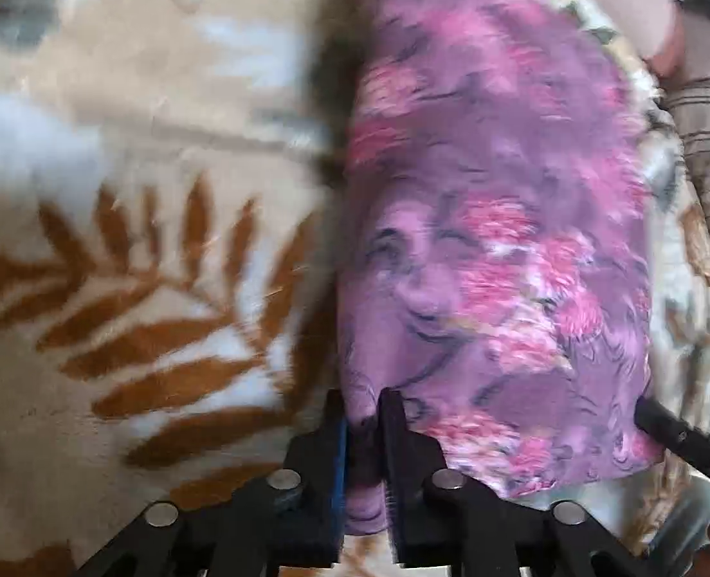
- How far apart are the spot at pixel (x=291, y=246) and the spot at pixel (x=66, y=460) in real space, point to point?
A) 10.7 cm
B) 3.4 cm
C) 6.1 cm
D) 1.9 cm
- A)
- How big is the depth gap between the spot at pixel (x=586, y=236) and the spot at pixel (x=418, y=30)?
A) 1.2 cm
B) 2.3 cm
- B)
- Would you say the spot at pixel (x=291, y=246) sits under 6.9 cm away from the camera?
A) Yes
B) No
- B)
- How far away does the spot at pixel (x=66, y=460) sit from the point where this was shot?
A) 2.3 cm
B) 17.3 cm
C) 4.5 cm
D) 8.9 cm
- D)
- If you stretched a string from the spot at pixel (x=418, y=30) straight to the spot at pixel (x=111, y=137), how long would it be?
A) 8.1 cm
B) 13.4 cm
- B)
